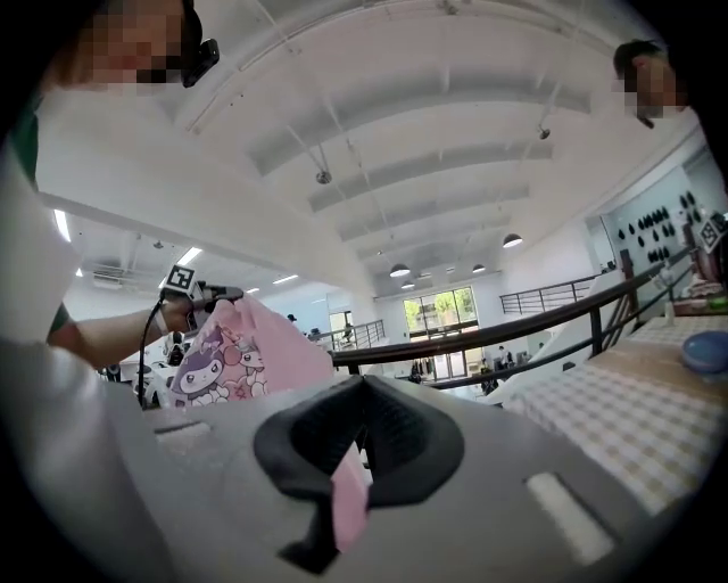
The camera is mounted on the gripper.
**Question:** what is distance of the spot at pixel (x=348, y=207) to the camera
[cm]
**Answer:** 393 cm

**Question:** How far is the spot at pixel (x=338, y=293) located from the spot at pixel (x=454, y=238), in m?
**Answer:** 4.65 m

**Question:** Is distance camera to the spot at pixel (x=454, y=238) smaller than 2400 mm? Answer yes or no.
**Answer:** no

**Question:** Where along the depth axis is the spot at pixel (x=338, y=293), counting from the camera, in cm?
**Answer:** 616 cm

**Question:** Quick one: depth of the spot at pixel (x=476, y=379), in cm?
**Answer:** 72 cm

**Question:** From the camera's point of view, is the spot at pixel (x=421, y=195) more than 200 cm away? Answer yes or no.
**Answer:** yes

